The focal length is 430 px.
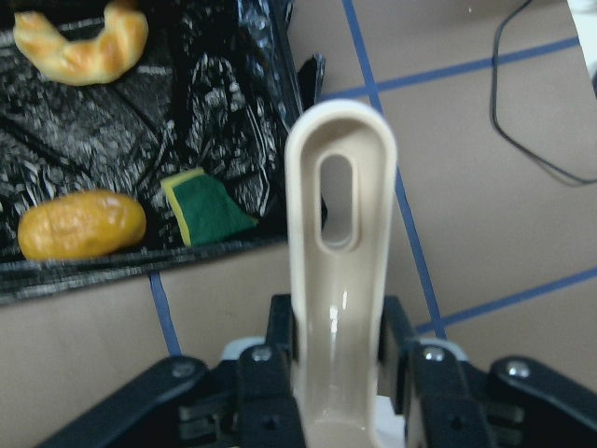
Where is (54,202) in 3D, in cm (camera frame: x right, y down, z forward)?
(-20.9, -1.7, 36.2)

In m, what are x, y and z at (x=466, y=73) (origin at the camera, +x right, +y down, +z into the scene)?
(0.173, -0.158, 0.455)

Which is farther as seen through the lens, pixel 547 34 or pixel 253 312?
pixel 547 34

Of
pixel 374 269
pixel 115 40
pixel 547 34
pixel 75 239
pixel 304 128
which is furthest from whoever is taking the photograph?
pixel 547 34

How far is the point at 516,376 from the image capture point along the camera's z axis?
0.334 feet

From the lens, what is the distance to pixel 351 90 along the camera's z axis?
43.7cm

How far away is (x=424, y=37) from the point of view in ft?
1.478

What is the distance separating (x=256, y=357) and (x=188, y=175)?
0.310 metres

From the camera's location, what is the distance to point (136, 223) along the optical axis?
1.232 feet

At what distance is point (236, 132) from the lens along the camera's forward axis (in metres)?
0.405

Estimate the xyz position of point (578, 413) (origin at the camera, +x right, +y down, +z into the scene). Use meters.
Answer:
(0.058, 0.040, 0.090)

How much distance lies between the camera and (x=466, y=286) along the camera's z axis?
439mm

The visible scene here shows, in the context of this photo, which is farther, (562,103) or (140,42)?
(562,103)

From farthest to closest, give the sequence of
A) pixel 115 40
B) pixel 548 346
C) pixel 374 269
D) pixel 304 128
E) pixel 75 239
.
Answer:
pixel 548 346 → pixel 115 40 → pixel 75 239 → pixel 374 269 → pixel 304 128

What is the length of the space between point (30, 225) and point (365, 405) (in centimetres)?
32.2

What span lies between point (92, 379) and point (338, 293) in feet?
1.000

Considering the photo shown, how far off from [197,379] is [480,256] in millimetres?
401

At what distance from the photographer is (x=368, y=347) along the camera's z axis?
0.152m

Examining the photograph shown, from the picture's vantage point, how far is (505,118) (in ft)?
1.498

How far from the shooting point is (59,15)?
0.388m

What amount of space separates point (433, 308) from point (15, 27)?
0.469 m

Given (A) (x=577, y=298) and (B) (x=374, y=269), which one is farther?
(A) (x=577, y=298)

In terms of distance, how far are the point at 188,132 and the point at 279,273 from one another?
157 millimetres
